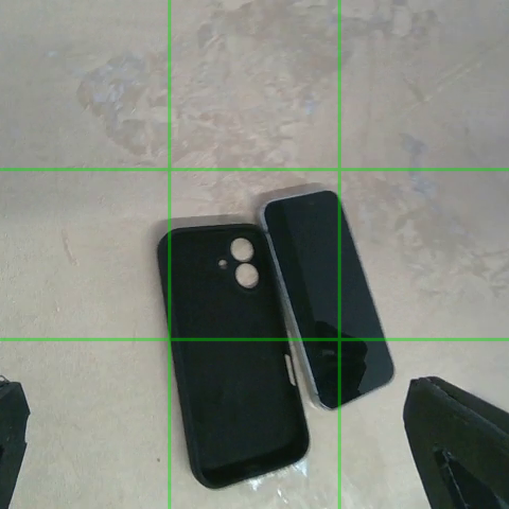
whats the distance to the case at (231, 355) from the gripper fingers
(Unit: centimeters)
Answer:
16.3
